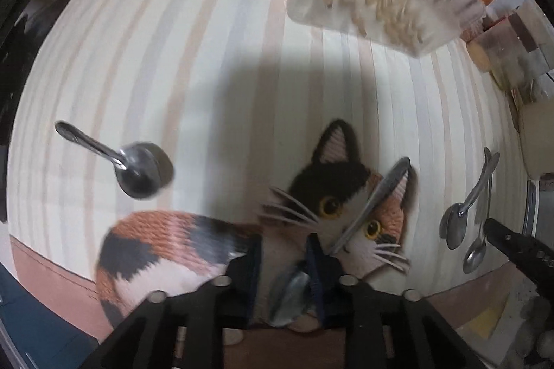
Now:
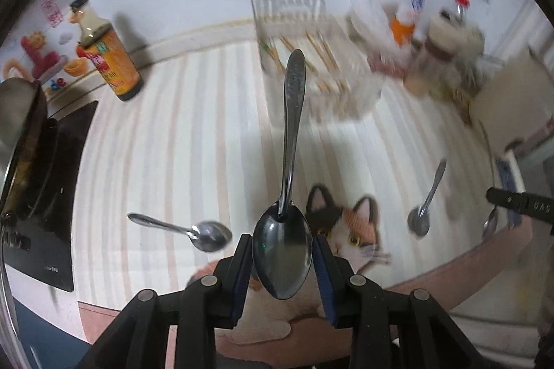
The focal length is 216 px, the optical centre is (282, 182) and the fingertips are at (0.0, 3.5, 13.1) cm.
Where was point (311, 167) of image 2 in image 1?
[337, 94]
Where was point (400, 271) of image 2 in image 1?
[414, 285]
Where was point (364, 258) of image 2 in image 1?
[378, 259]
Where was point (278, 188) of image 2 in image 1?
[272, 111]
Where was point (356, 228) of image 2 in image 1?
[380, 211]
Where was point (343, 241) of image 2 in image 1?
[356, 226]
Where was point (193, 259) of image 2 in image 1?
[115, 201]
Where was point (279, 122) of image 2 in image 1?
[301, 16]
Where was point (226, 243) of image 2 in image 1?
[160, 186]
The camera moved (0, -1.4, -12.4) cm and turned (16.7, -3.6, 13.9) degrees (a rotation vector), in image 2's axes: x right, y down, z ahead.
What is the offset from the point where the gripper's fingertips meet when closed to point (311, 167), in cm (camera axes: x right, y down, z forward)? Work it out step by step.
In image 1: (337, 94)
Lens distortion: too large to triangulate
Depth by eye ≈ 29.7 cm
Right of the camera = (x - centre x) × depth / focal length = (311 - 282) × 29.7 / 216 = 4.0 cm
Down from the camera = (y - centre y) × depth / focal length = (167 - 182) × 29.7 / 216 = -2.1 cm
From the fingertips = (right, down, depth) - fingertips = (4.0, -2.1, 29.7) - (0.0, 3.5, 13.1) = (4.0, -5.6, 16.6) cm
If I closed now, would that point be between the fingertips? no
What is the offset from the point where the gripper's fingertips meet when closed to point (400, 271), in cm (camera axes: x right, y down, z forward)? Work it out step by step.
In image 1: (414, 285)
Lens distortion: too large to triangulate
Depth by eye ≈ 25.0 cm
Right of the camera ≈ 16.5 cm
Down from the camera ≈ 12.4 cm
From the fingertips = (right, down, depth) - fingertips = (16.5, 12.4, 25.0) - (0.0, 3.5, 13.1) = (16.5, 8.9, 11.9) cm
If I closed now, would that point be between the fingertips? no
